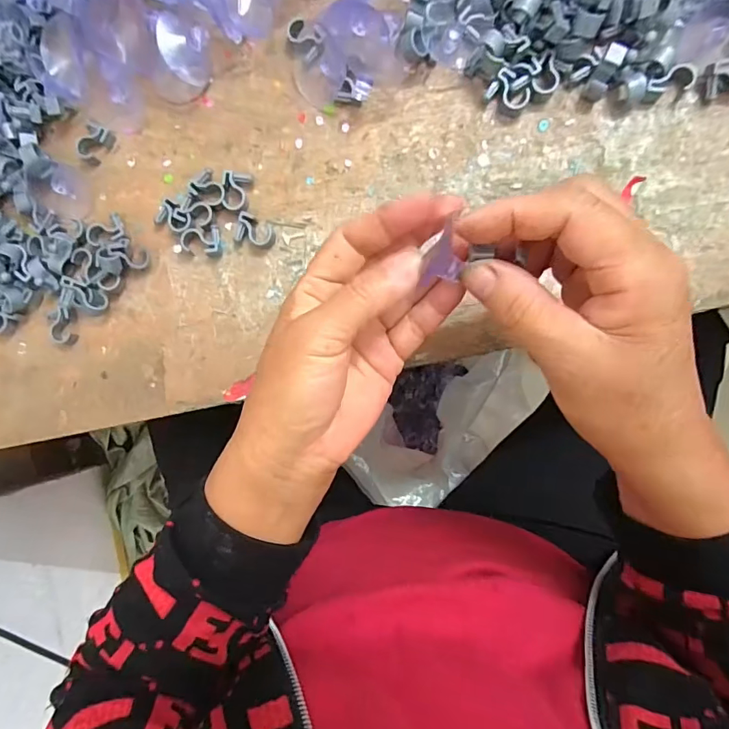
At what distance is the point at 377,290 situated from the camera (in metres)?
0.201

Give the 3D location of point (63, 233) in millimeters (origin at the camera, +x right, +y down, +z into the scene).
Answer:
(-206, -88, 305)

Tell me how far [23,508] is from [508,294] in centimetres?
81.7

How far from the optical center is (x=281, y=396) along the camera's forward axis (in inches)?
7.96

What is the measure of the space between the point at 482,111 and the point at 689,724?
1.116ft

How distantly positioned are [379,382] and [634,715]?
196mm

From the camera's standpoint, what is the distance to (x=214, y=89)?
1.036 feet

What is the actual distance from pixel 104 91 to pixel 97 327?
6.11 inches

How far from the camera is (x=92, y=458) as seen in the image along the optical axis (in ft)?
3.474

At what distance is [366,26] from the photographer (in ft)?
0.993

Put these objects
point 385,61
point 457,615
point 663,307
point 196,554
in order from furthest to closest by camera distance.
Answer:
1. point 385,61
2. point 457,615
3. point 196,554
4. point 663,307

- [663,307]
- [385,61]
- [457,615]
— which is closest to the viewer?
[663,307]

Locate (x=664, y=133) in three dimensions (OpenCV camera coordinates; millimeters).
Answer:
(174, -134, 308)

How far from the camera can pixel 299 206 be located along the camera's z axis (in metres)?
0.310

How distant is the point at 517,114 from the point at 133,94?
0.816 feet

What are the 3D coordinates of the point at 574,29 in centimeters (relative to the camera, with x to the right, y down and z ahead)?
(11.5, -18.6, 29.5)

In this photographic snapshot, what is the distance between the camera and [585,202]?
0.184 meters

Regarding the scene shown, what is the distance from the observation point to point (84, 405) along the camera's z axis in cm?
30.2

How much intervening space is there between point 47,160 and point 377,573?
0.354 meters

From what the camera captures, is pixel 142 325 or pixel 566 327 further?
pixel 142 325

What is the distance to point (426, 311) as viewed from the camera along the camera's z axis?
0.238m

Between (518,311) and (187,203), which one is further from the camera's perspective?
(187,203)

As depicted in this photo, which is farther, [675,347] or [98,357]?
[98,357]
